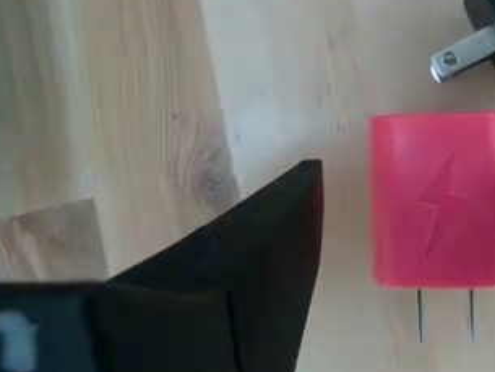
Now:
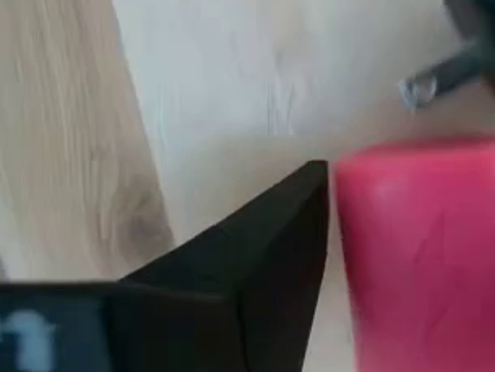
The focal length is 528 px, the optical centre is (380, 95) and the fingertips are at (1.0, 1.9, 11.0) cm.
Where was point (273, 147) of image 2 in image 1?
[323, 115]
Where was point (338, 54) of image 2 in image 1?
[378, 42]
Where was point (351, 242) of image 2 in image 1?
[377, 180]
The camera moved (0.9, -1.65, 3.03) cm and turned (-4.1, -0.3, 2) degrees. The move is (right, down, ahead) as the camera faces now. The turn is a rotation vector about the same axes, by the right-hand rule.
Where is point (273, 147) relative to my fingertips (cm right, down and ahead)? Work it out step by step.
Same point in image 1: (323, 115)
Lens distortion: small
Without the rotation = (323, 115) rotated by (4.1, 0.3, -2) degrees = (326, 79)
Parallax in y = 79 - 147 = -68 px
Pixels from centre = 79 - 95 = -16 px
Depth = (focal length * move down - pixels from centre * move ahead) / parallax = (528 * (-1.65) - (-16) * 3.03) / (-68) = (-871.2 - (-48.48)) / (-68) = -822.72 / (-68) = 12.1 cm
Right of the camera = (x - centre x) * depth / focal length = (273 - 380) * 12.1 / 528 = -2.5 cm
Down from the camera = (y - centre y) * depth / focal length = (147 - 95) * 12.1 / 528 = 1.2 cm
Offset = (right, down, depth) - fingertips = (-2.5, 1.2, 12.1) - (1.0, 1.9, 11.0) = (-3.5, -0.7, 1.1) cm
Between the fingers? maybe
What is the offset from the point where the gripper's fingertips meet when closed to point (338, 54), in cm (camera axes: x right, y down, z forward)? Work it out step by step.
Same point in image 1: (378, 42)
Lens distortion: small
Without the rotation = (378, 42) rotated by (4.1, 0.3, -2) degrees = (378, 4)
Parallax in y = 4 - 54 = -50 px
Pixels from centre = 4 - 95 = -91 px
Depth = (focal length * move down - pixels from centre * move ahead) / parallax = (528 * (-1.65) - (-91) * 3.03) / (-50) = (-871.2 - (-275.73)) / (-50) = -595.47 / (-50) = 11.9 cm
Right of the camera = (x - centre x) * depth / focal length = (338 - 380) * 11.9 / 528 = -0.9 cm
Down from the camera = (y - centre y) * depth / focal length = (54 - 95) * 11.9 / 528 = -0.9 cm
Offset = (right, down, depth) - fingertips = (-0.9, -0.9, 11.9) - (1.0, 1.9, 11.0) = (-1.9, -2.8, 0.9) cm
Between the fingers? no
